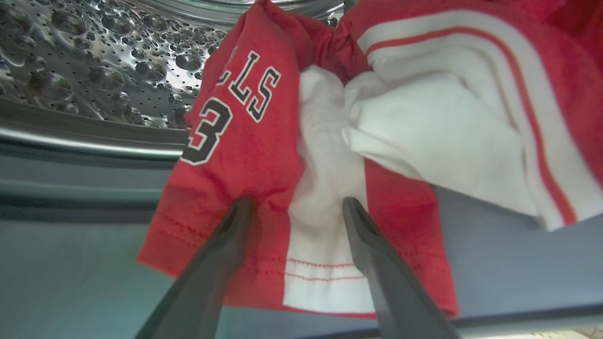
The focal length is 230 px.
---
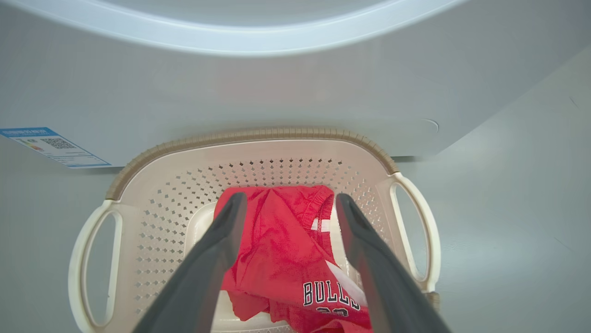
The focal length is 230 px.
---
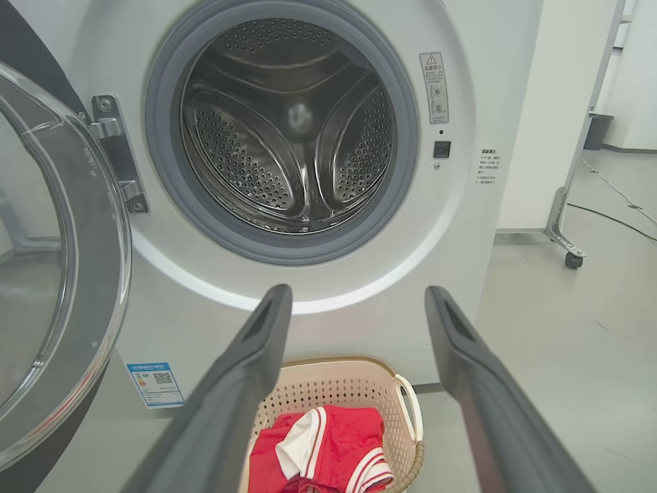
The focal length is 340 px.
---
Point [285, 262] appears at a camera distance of 19.7 in.
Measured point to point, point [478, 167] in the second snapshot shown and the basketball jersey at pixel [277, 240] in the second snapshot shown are 16.7 in apart.
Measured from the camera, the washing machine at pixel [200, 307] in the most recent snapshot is 19.9 in away.
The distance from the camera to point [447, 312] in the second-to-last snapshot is 12.8 in.
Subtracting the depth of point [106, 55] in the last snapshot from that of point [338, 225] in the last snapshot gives 4.7 in.
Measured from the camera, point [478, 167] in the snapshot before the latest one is 16.7 in away.
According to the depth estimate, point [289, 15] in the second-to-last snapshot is 6.0 in from the camera.
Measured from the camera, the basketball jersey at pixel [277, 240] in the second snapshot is 9.6 in away.
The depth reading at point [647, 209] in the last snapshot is 59.4 in.
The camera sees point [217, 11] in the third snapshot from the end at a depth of 11.8 in.
